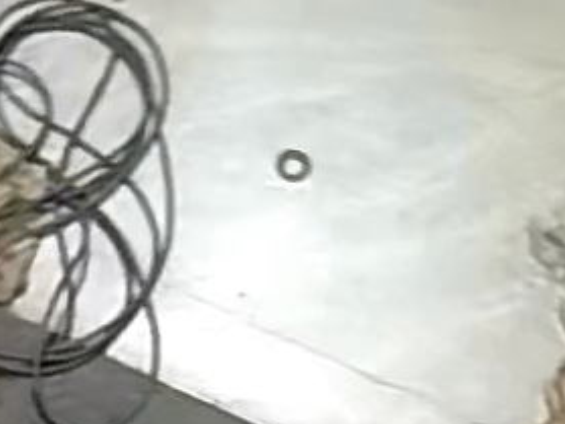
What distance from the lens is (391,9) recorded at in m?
1.831

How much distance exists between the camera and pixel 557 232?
5.690 feet

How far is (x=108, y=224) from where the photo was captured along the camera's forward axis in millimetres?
1626

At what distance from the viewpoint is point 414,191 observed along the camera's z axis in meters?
1.660

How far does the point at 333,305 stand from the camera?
62.70 inches

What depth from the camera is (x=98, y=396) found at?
1.493m

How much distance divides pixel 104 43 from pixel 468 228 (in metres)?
0.603

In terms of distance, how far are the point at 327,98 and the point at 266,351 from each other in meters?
0.409

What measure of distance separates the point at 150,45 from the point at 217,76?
0.115 metres

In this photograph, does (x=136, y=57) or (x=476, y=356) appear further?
(x=136, y=57)

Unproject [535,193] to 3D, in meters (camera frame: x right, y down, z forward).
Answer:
(0.384, -0.027, 1.792)

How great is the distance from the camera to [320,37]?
1804mm

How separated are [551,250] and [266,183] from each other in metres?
0.422

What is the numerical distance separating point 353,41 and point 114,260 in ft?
1.695

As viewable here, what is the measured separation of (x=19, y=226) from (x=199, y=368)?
32.4cm

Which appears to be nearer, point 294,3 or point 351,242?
point 351,242

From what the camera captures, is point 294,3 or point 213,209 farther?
point 294,3

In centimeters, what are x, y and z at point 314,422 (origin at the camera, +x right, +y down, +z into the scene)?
(4.2, 27.8, 152.5)

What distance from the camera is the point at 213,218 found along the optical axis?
164.9 centimetres

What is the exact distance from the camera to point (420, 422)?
151.8 cm

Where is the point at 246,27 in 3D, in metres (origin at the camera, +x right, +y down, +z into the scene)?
(-0.058, -0.286, 1.802)
